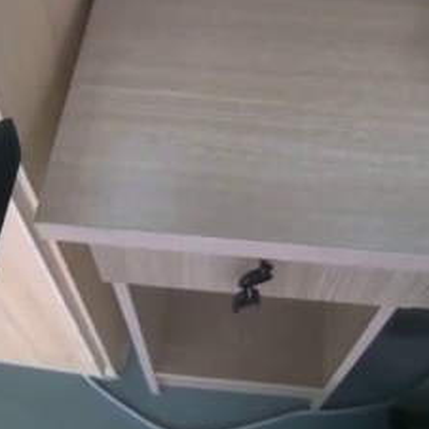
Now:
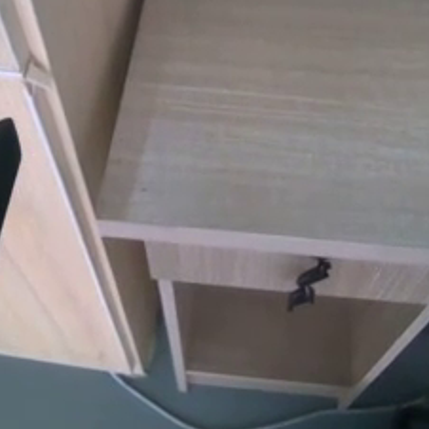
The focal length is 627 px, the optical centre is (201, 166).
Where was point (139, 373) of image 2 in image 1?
[111, 375]
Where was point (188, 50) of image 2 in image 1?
[135, 52]
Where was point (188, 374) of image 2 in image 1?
[159, 377]
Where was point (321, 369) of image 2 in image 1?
[291, 370]
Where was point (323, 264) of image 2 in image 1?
[265, 266]
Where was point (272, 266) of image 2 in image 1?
[218, 268]
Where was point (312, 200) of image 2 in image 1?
[252, 202]
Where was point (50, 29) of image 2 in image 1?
out of view
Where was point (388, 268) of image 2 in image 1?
[334, 270]
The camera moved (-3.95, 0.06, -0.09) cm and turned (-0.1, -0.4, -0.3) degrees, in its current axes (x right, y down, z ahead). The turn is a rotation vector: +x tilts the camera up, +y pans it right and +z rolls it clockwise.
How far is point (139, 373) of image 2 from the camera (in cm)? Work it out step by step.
In image 1: (111, 375)
Lens distortion: small
Corrected for the turn = (111, 375) rotated by (0.1, 0.4, 0.3) degrees = (114, 373)
Shift in x = 114 - 139 = -25 px
Pixels from centre = 114 - 201 = -87 px
Depth = (focal length * move right - pixels from centre * move ahead) / shift = (627 * (-3.95) - (-87) * (-0.09)) / (-25) = (-2476.65 - 7.83) / (-25) = -2484.48 / (-25) = 99.4 cm
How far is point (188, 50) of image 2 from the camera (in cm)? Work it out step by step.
In image 1: (135, 52)
Lens distortion: small
Corrected for the turn = (135, 52) rotated by (0.1, 0.4, 0.3) degrees = (140, 51)
Shift in x = 140 - 188 = -48 px
Pixels from centre = 140 - 201 = -61 px
Depth = (focal length * move right - pixels from centre * move ahead) / shift = (627 * (-3.95) - (-61) * (-0.09)) / (-48) = (-2476.65 - 5.49) / (-48) = -2482.14 / (-48) = 51.7 cm
